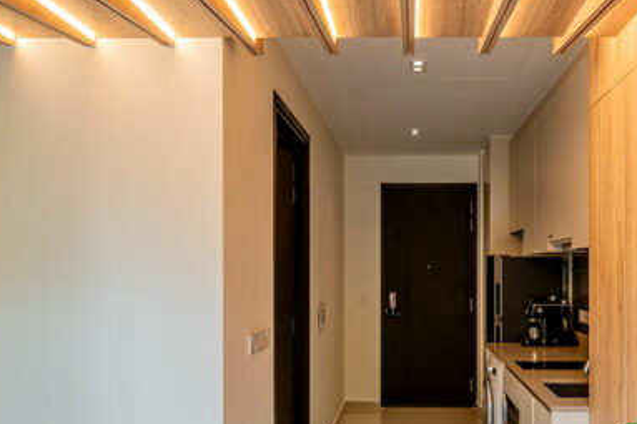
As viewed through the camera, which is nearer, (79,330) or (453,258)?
(79,330)

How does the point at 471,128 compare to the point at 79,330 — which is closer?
the point at 79,330

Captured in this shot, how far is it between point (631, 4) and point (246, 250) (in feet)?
5.89

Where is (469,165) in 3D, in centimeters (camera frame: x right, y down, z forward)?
(151, -47, 829)

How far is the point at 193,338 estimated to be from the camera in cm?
313

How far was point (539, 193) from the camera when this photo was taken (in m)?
5.47

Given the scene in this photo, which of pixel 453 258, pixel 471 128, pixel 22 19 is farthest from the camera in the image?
pixel 453 258

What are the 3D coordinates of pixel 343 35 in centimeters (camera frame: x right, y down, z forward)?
(9, -65, 310)

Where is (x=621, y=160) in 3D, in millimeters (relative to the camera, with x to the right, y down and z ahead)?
(1111, -189, 3006)

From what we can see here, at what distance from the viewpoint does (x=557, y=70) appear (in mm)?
4566

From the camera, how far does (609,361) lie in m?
3.17

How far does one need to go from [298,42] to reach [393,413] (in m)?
4.90

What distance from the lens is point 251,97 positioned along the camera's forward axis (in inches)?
143

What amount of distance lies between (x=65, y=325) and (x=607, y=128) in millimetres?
2156

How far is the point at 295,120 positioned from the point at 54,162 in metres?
1.85

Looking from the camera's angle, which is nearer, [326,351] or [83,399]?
[83,399]

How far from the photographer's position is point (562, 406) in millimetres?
3555

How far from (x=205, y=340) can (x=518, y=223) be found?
4.10 meters

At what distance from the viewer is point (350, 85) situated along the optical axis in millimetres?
4981

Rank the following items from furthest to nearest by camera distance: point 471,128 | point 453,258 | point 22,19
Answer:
point 453,258 → point 471,128 → point 22,19

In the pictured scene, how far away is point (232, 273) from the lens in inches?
128

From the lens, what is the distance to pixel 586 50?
3.90 metres

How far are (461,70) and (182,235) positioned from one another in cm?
204
